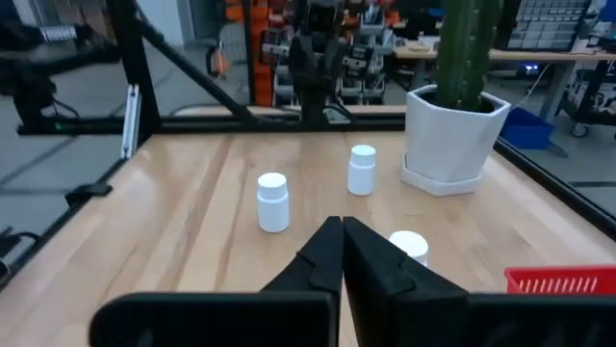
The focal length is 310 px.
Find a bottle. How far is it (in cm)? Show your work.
Location: (272, 194)
Opposite edges: (271, 172), (274, 232)
Size in pixels = sqrt((274 - 271)^2 + (232 - 172)^2) = 60 px
Physical size ≈ 7.8 cm
Depth = focal length * physical size / size in pixels = 310 * 7.8 / 60 = 40.3 cm
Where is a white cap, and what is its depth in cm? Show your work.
Location: (409, 241)
Opposite edges: (396, 231), (426, 255)
Size in pixels = sqrt((426 - 396)^2 + (255 - 231)^2) = 38 px
Physical size ≈ 3.5 cm
Depth = focal length * physical size / size in pixels = 310 * 3.5 / 38 = 28.6 cm
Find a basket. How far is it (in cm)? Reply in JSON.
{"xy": [565, 280], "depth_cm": 28.6}
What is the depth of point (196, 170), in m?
0.553
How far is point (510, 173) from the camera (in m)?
0.545
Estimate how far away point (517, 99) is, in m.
3.170
